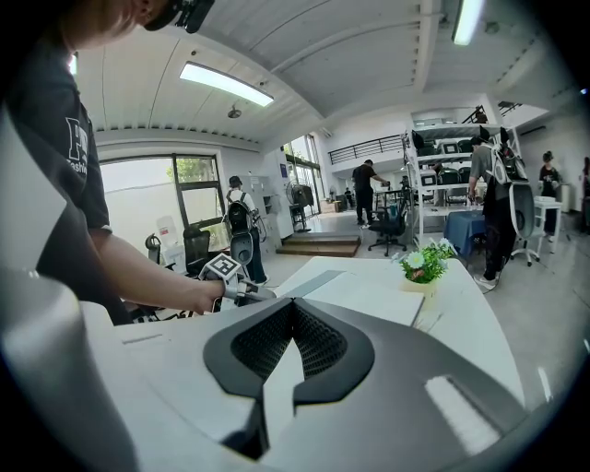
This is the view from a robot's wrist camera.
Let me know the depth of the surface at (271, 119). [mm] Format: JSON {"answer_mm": 2387}
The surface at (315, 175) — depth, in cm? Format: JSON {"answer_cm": 544.5}
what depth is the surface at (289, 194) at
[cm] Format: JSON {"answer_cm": 431.6}
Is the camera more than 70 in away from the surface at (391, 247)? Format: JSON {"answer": true}
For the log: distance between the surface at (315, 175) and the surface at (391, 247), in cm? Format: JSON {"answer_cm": 420.8}
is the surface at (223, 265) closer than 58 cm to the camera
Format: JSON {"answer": true}
